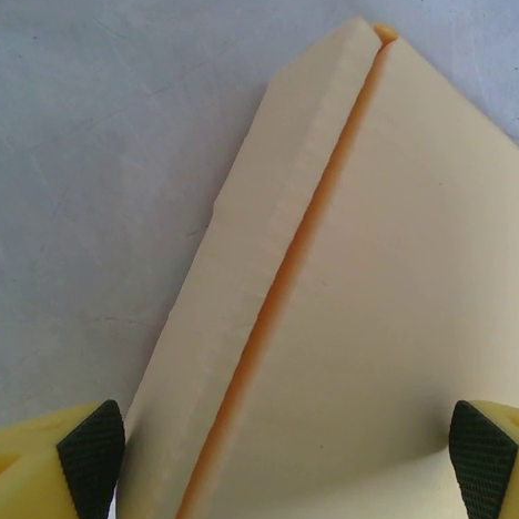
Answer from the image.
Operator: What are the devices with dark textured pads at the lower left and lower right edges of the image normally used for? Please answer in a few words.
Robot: Gripping and holding objects
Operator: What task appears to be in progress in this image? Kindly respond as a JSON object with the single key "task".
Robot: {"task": "Grasping or handling a cream-coloured, box-like object with a two-fingered gripper"}
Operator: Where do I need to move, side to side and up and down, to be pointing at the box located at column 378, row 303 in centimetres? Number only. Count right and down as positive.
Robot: [2, -3]
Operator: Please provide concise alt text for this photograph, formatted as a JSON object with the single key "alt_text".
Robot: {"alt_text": "A cream-coloured, box-like object with an orange-tinted seam rests on a pale grey surface, with yellow and black gripper fingers at the lower edges."}
